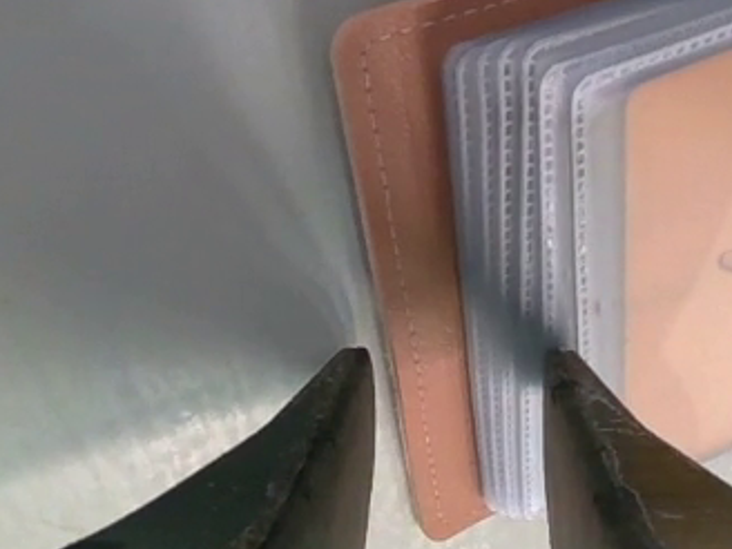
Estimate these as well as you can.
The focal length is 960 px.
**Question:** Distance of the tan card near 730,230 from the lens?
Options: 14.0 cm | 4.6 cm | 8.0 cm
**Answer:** 14.0 cm

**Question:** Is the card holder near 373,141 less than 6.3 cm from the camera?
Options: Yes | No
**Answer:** No

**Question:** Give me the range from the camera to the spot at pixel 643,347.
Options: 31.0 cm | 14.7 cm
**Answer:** 14.7 cm

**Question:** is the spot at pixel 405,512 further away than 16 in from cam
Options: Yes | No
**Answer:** No

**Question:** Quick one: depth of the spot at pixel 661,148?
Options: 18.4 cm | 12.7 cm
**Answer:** 12.7 cm

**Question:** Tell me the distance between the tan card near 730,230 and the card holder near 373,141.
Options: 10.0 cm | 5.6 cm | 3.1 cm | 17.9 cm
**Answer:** 5.6 cm

